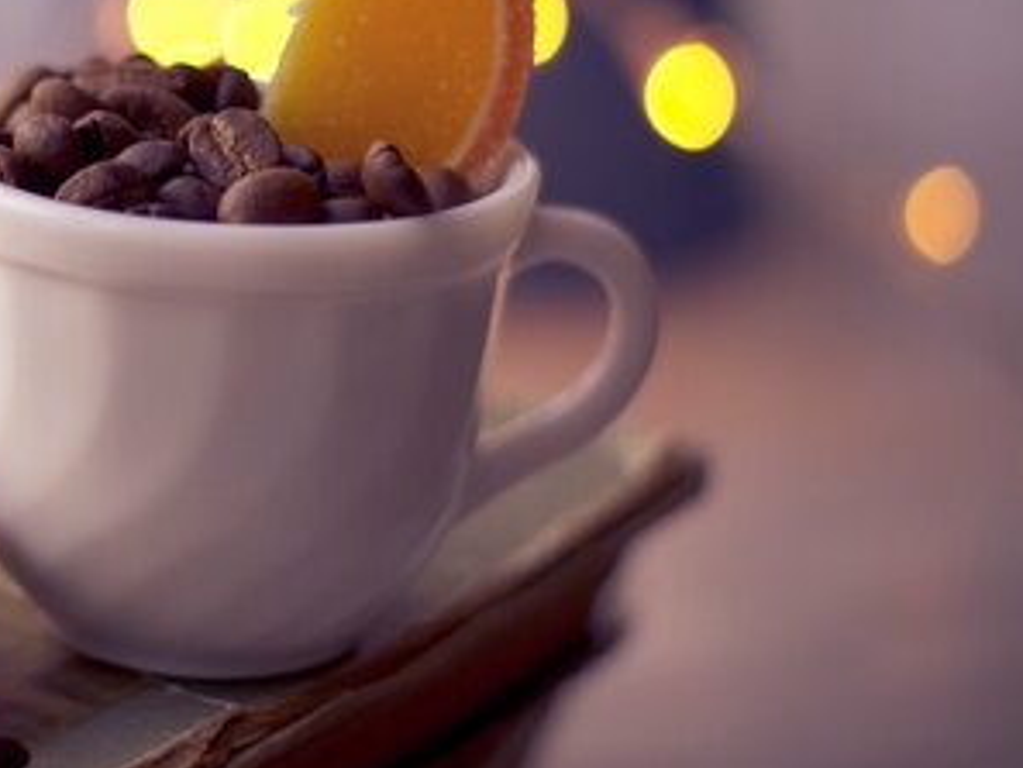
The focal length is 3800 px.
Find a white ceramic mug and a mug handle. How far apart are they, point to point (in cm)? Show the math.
White ceramic mug: pixel (242, 404), depth ~ 41.3 cm
Mug handle: pixel (597, 377), depth ~ 45.0 cm
Offset in the image plane ~ 4.4 cm
Depth offset = 45.0 - 41.3 = 3.7 cm
Distance = sqrt(offset in the image plane**2 + depth offset**2) = sqrt(4.4**2 + 3.7**2) = 5.7 cm
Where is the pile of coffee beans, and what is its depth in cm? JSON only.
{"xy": [180, 153], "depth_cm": 42.5}
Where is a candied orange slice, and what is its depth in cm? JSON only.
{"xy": [411, 12], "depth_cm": 43.5}
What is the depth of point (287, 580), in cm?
42.2
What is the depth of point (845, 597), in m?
0.620
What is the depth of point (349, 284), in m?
0.408
